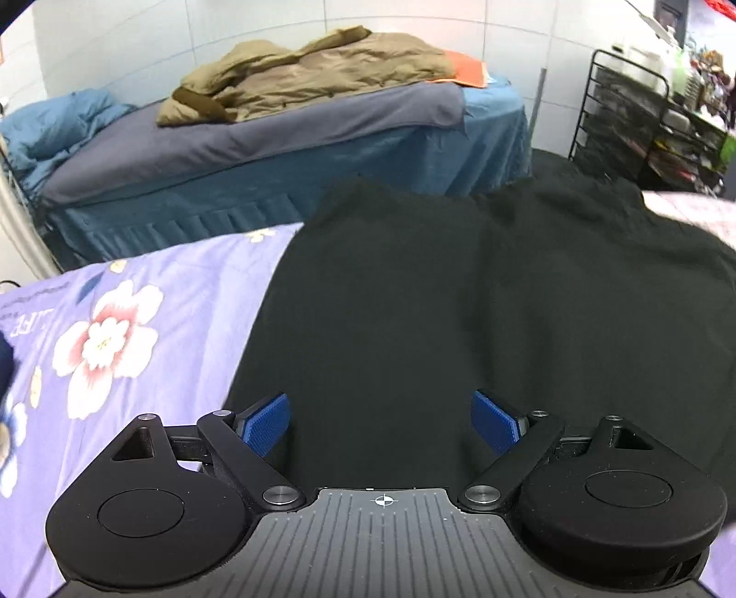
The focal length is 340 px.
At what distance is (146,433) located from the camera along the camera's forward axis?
78 mm

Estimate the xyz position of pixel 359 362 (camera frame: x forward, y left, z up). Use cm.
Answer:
(21.9, 1.3, -3.7)

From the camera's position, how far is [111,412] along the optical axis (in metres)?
0.21

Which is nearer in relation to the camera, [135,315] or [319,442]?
[319,442]

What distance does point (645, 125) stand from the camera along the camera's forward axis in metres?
0.66

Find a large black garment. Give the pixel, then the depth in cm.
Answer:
(460, 299), 24.9 cm

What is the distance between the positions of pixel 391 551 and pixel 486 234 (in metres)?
0.28

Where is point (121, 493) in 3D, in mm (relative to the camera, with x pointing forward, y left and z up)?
(47, 53, -39)

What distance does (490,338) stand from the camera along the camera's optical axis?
8.94 inches

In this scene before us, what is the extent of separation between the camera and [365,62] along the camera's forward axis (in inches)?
23.27

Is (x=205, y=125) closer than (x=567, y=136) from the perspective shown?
Yes

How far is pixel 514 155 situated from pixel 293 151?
525mm

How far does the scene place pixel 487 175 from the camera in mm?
746

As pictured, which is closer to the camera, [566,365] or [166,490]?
[166,490]

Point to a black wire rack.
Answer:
(644, 124)

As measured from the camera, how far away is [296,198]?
0.74 metres

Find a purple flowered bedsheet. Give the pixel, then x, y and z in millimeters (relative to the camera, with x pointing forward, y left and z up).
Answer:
[115, 322], at (279, 277, -18)

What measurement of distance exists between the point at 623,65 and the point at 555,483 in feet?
4.17

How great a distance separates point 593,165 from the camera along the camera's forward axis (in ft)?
3.22

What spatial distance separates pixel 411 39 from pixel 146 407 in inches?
33.68
